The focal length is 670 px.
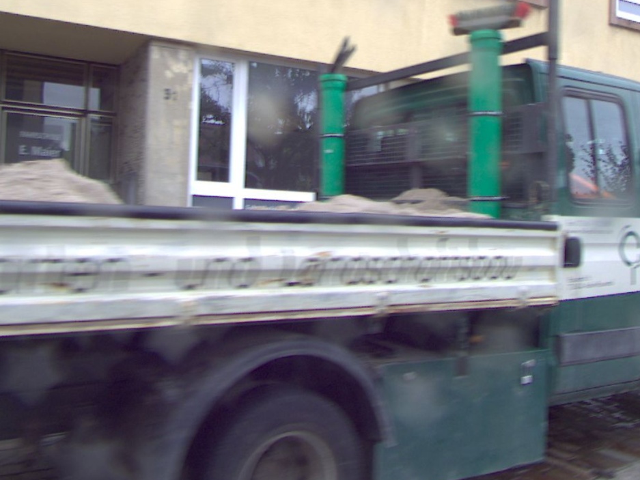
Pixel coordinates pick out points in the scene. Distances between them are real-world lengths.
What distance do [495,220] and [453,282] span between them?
1.28 ft

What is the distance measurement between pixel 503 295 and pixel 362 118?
1.91 metres

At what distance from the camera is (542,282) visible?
3.41 meters

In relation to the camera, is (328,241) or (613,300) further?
(613,300)

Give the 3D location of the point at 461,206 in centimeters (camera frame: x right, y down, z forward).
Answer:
(74, -17, 358)

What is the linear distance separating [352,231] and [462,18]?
5.20 feet

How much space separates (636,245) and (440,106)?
55.7 inches

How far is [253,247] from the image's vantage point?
8.12ft

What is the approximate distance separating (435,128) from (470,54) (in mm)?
545

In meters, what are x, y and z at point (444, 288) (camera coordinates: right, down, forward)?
(0.55, 0.20, 3.04)

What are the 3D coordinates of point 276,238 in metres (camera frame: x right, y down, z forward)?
(-0.16, -0.01, 2.54)

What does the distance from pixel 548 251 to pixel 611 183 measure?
102 centimetres

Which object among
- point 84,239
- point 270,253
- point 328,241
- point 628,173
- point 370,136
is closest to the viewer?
point 84,239

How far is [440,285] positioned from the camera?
299 cm

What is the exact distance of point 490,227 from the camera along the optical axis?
3.20m

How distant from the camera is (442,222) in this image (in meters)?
3.00

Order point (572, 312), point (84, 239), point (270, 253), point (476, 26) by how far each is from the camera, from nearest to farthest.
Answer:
point (84, 239), point (270, 253), point (476, 26), point (572, 312)

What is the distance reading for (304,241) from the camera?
260 cm

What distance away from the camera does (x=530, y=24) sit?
3.48 meters

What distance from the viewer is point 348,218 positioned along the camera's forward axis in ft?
8.90

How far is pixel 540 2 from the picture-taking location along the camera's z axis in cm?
347

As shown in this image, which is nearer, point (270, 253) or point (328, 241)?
point (270, 253)

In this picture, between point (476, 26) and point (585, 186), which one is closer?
point (476, 26)
